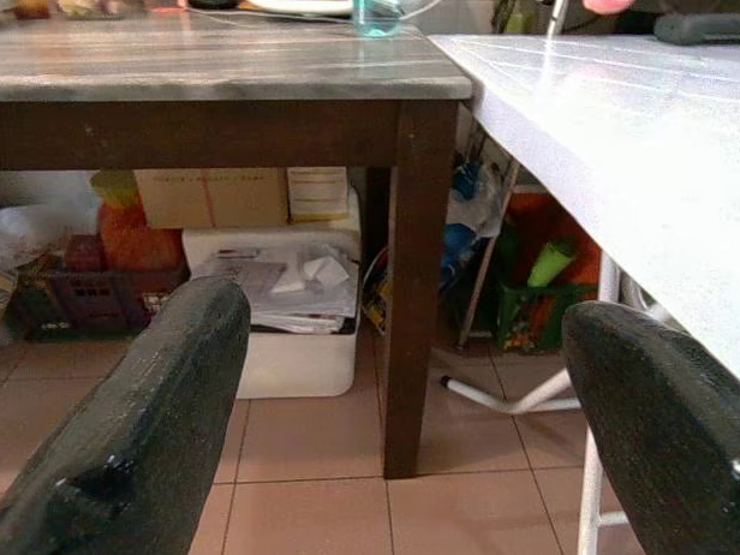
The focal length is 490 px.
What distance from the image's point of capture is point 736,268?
0.617ft

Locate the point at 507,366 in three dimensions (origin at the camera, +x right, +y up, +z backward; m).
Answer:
(0.320, -0.209, -1.132)

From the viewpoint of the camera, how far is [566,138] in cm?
32.6

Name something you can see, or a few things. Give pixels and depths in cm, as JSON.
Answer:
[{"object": "dark side table", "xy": [230, 76], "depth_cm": 46.7}]

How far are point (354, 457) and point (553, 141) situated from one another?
30.41 inches

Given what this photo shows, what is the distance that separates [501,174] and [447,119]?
427 mm

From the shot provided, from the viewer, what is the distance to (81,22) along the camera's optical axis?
0.775 meters

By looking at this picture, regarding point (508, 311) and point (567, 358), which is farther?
point (508, 311)

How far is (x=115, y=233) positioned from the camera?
1.064 metres

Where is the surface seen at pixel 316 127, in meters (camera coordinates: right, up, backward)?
(-0.054, 0.151, -0.492)

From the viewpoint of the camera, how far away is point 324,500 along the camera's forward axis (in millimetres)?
878

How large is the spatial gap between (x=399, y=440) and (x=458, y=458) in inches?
6.80

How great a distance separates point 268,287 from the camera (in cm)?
93.4

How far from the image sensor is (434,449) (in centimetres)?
95.2

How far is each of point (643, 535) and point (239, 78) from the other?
0.477m

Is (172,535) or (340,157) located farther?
(340,157)

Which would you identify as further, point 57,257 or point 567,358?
point 57,257

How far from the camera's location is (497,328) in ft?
3.640
